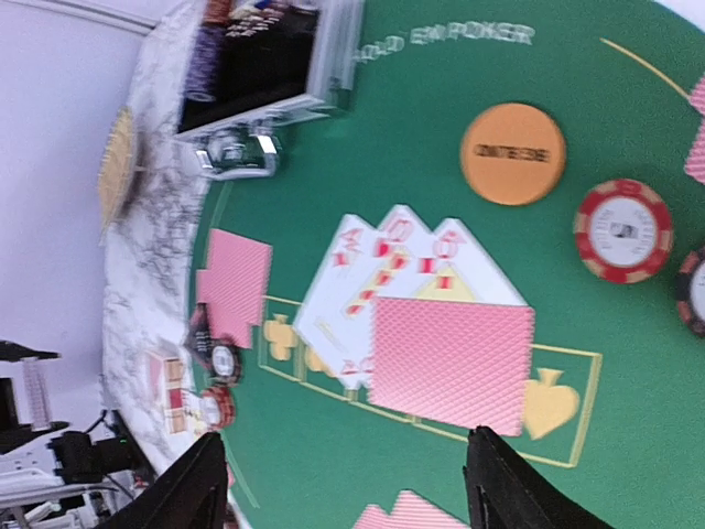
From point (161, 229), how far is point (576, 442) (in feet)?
1.494

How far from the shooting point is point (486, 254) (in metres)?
0.170

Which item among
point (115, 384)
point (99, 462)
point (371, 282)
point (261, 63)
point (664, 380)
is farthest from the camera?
point (115, 384)

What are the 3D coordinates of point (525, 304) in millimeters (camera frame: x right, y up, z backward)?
(82, -19, -157)

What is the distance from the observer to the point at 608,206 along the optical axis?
0.122 m

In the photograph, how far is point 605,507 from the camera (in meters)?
0.120

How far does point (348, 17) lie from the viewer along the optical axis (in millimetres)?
214

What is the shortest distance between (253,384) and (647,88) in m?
0.318

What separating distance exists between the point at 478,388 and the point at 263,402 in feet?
0.577

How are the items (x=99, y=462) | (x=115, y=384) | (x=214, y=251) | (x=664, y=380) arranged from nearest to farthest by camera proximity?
(x=664, y=380)
(x=214, y=251)
(x=99, y=462)
(x=115, y=384)

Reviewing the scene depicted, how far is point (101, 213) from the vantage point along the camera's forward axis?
22.31 inches

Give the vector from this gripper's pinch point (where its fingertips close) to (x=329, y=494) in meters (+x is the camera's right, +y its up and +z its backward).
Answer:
(-0.011, -0.111, -0.138)

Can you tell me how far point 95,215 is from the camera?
61.9cm

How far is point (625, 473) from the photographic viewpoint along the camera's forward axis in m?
0.117

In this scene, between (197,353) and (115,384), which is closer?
(197,353)

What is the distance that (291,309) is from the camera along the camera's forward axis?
259 millimetres

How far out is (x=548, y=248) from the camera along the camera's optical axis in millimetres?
150

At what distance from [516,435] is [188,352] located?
11.94 inches

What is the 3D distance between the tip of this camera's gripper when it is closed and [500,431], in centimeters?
10.4

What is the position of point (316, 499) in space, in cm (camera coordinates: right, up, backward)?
(-2.0, -17.4, -24.0)

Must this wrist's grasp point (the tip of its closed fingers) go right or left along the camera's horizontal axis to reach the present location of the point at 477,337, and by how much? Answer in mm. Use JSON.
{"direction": "right", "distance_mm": 63}

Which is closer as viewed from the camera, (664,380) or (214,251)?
(664,380)

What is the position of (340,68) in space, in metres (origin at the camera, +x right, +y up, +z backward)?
(-0.002, 0.120, -0.217)

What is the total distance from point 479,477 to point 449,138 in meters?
0.156

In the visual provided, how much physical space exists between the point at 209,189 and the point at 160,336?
20.7 centimetres

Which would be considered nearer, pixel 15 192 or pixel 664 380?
pixel 664 380

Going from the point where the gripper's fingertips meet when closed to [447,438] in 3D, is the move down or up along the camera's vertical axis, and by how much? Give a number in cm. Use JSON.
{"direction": "down", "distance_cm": 4.0}
